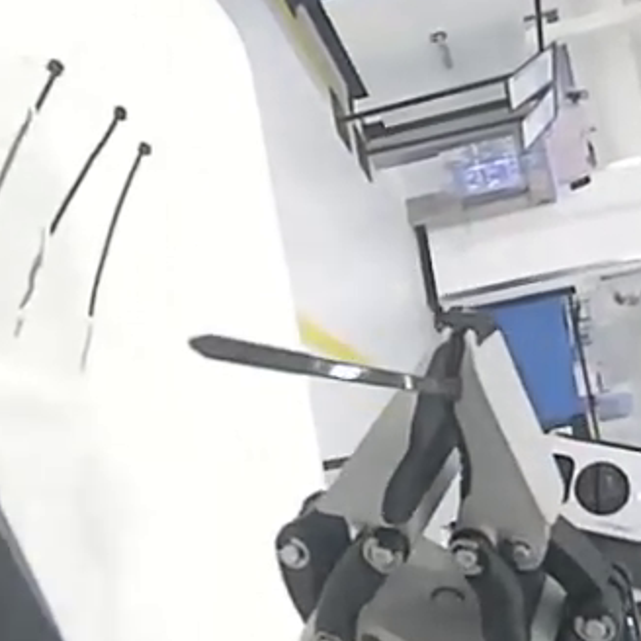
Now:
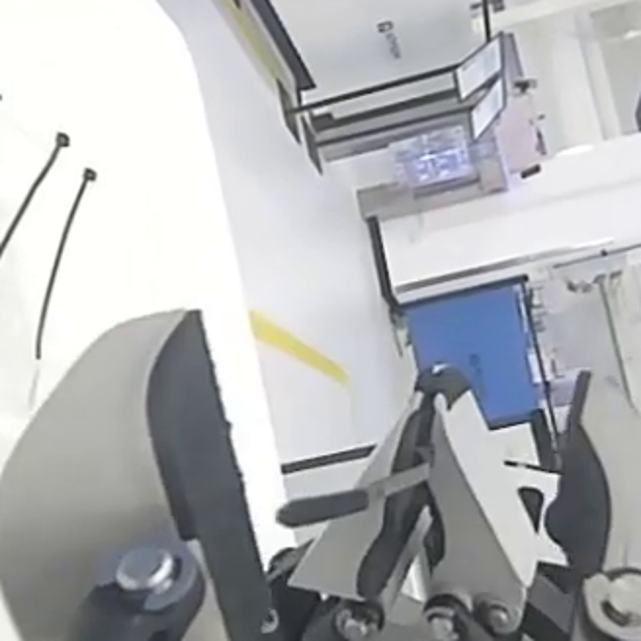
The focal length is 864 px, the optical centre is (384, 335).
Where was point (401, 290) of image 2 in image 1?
[447, 299]
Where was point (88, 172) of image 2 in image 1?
[144, 146]
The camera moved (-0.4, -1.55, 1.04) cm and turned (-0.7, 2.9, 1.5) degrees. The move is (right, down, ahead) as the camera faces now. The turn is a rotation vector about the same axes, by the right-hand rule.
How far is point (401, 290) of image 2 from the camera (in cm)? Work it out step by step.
Same point in image 1: (447, 299)
Lens distortion: small
Without the rotation = (447, 299) rotated by (0.7, -2.9, -1.5) degrees = (402, 287)
Disparity in y = 287 - 290 = -3 px, too small to triangulate
Depth by eye ≈ 323.9 cm
